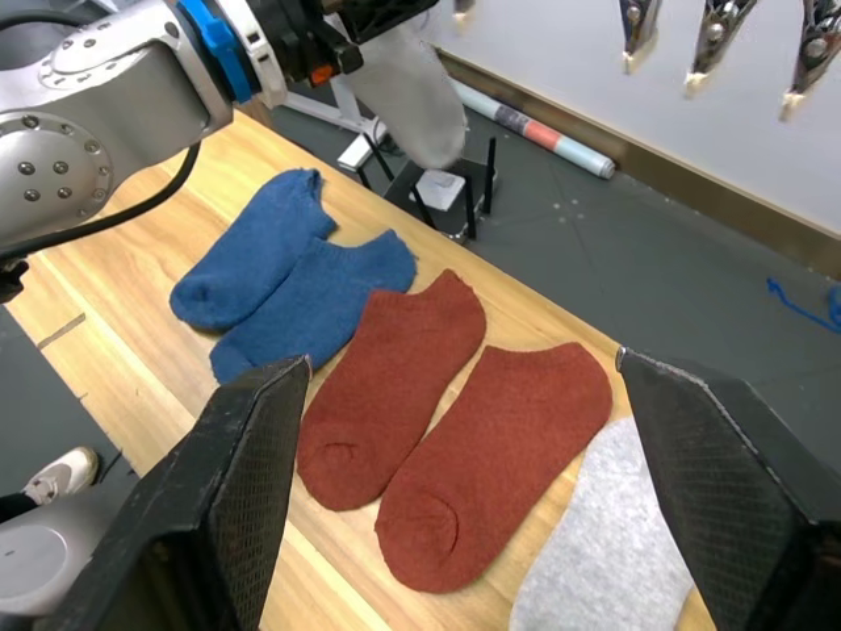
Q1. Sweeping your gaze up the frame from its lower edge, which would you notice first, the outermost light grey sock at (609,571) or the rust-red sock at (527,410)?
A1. The outermost light grey sock

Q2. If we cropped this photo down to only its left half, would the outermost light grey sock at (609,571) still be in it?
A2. No

